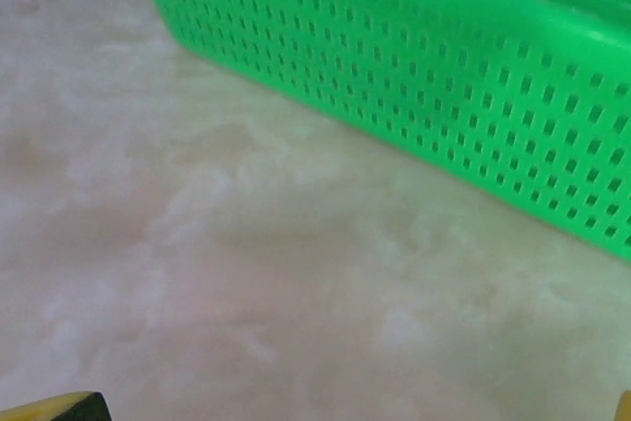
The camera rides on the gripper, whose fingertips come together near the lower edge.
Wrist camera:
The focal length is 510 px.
(1) From the jaws, how far left or right is the basket at <492, 102> in m? Number only. Count left as positive.
Solution: -0.042
(2) How far away along the pointing direction is the basket at <492, 102> from the gripper fingertips in m? Number only.
Solution: 0.098
(3) Identify whether the end effector should move up or down in the wrist image to point at the basket at <492, 102>.
Solution: up
